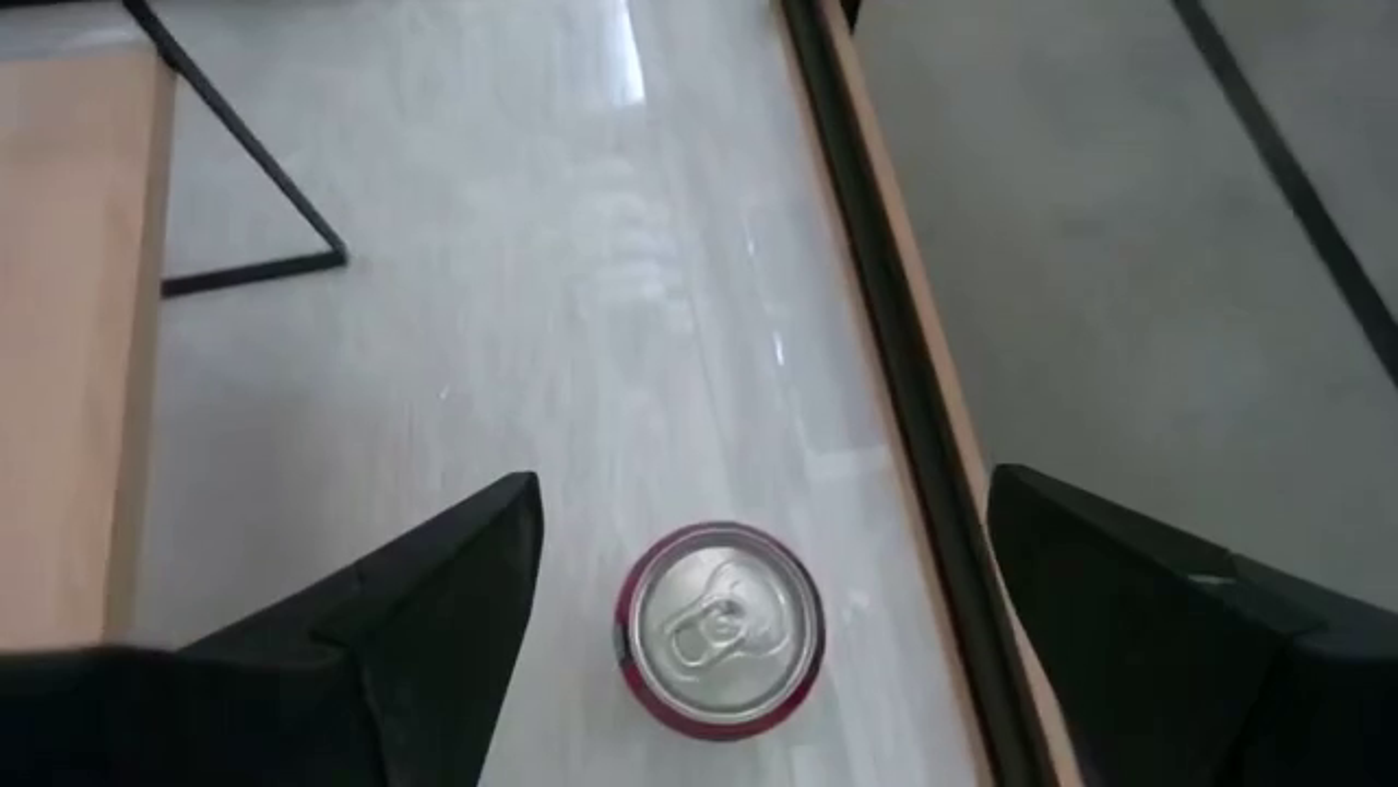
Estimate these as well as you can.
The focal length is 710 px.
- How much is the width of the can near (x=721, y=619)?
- 2.4 in
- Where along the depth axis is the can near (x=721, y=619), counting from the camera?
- 8.1 in
